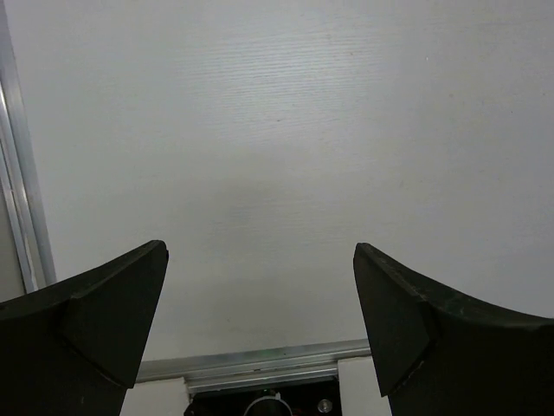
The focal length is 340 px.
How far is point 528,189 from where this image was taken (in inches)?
16.93

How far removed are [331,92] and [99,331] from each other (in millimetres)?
380

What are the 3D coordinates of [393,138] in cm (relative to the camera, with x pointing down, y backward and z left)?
(-9.0, -41.7, -15.1)

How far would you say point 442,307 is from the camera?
7.7 cm

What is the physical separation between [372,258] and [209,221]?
32.3 cm

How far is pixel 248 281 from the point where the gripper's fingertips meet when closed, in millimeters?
298

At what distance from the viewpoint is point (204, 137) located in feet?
1.349

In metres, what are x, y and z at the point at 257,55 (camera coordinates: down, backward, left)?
(-0.184, -0.400, 0.015)

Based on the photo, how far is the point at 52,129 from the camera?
1.332 ft

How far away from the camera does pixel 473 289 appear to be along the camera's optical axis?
447mm

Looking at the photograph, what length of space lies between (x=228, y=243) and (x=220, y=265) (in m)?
0.030

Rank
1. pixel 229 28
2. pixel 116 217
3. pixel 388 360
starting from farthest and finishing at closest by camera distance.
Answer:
pixel 116 217, pixel 229 28, pixel 388 360

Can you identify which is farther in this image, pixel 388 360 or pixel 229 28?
pixel 229 28

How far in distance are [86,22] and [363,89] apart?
1.094 feet

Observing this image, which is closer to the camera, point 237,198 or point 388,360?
point 388,360

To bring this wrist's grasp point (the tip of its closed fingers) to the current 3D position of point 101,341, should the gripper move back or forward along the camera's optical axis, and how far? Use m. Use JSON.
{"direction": "back", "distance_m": 0.054}

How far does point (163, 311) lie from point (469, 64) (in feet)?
1.611

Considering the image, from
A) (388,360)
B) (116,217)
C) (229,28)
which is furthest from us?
(116,217)

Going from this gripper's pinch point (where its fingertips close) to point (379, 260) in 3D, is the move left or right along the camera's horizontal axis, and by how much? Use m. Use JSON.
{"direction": "right", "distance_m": 0.043}

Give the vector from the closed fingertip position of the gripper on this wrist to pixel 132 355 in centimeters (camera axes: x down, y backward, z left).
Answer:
(3.3, 3.3, 4.2)

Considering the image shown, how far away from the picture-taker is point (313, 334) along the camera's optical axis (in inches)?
17.71

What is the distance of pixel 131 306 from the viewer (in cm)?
11.5

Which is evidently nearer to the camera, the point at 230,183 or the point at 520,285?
the point at 230,183

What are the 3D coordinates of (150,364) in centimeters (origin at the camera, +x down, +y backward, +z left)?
(20.5, -45.1, 16.1)

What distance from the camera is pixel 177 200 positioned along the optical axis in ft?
1.380

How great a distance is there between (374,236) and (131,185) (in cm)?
31.1

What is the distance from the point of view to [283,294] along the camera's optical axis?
1.446 feet
